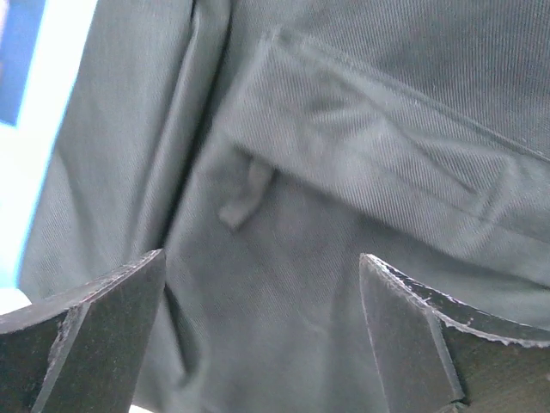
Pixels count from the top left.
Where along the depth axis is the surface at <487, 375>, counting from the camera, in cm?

about 6 centimeters

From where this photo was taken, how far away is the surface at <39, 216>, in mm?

about 293 millimeters

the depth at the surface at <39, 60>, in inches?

about 13 inches

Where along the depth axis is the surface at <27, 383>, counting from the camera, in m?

about 0.07 meters

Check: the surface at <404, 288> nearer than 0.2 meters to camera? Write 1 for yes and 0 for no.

1

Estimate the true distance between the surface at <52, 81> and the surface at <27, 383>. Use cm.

about 34 centimeters

